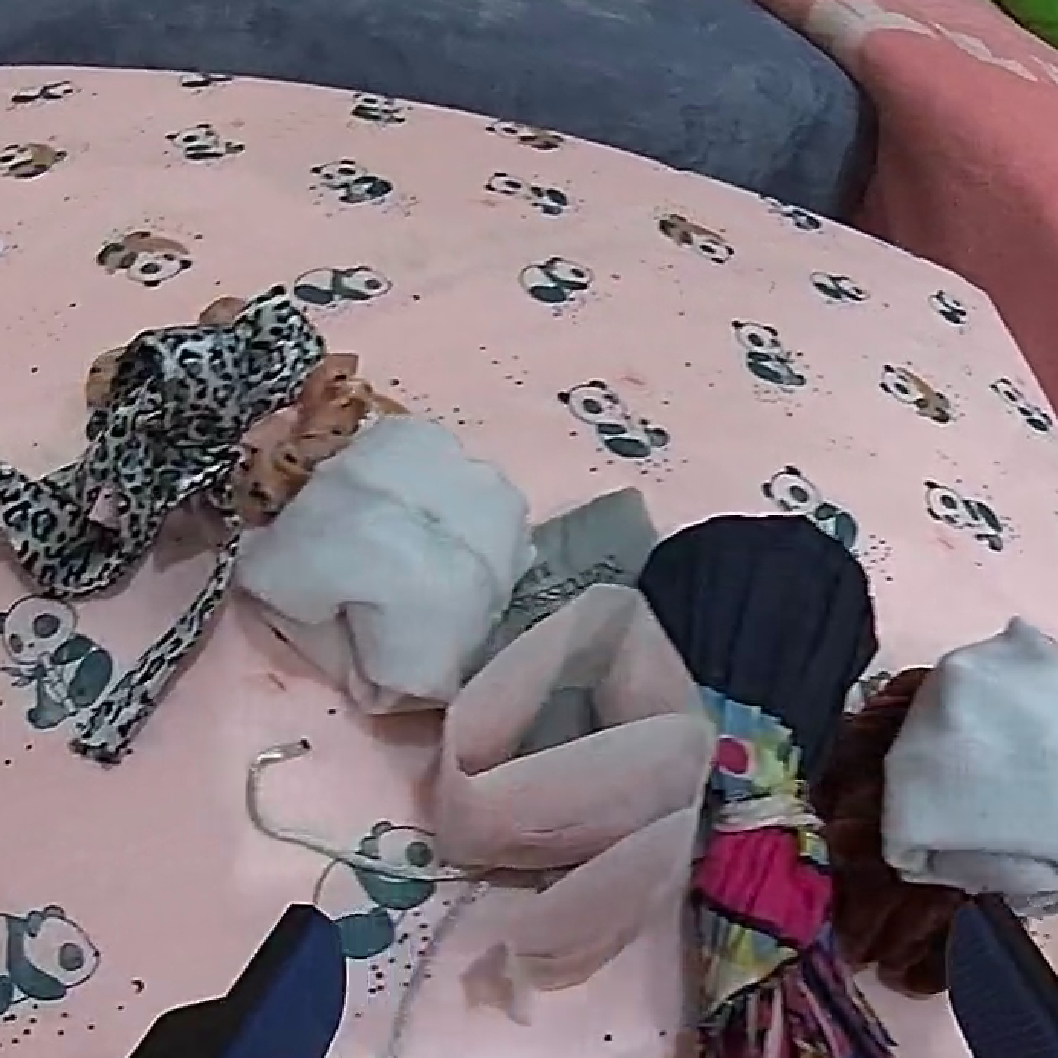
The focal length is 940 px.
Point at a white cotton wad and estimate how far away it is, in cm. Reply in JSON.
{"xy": [393, 560], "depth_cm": 18.8}
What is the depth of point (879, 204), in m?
0.69
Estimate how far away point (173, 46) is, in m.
0.40
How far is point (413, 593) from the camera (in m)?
0.19
